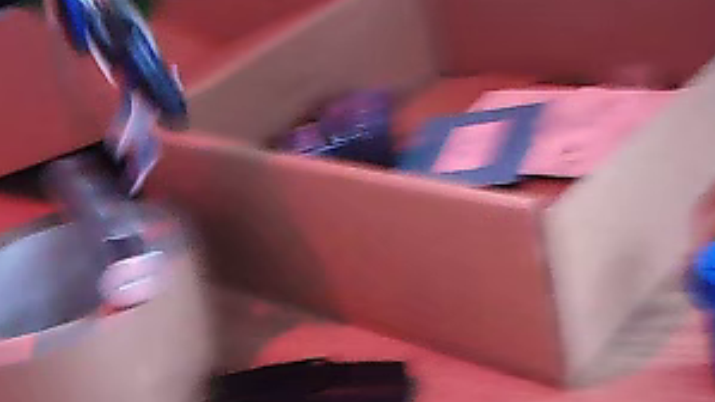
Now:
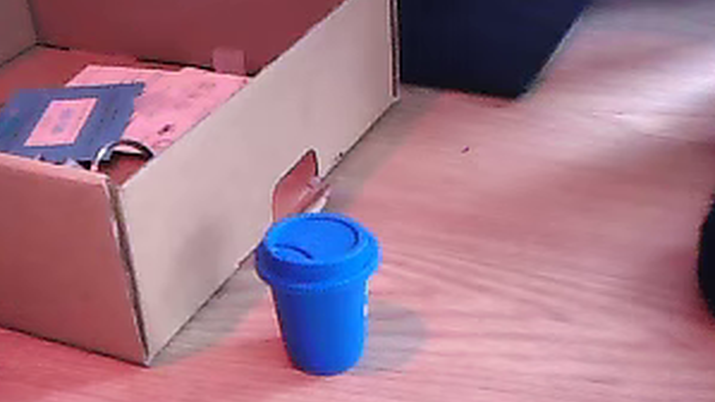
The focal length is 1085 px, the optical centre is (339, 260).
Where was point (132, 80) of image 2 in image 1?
[530, 102]
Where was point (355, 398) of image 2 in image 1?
out of view
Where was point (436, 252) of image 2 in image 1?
out of view
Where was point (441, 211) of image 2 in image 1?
out of view
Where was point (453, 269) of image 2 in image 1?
out of view
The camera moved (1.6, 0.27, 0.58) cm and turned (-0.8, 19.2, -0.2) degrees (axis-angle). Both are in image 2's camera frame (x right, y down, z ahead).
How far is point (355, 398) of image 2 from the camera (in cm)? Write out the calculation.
In image 1: out of view, so can't triangulate
Estimated depth ≈ 32.7 cm
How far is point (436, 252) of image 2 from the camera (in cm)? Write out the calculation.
In image 1: out of view, so can't triangulate
Estimated depth ≈ 38.9 cm
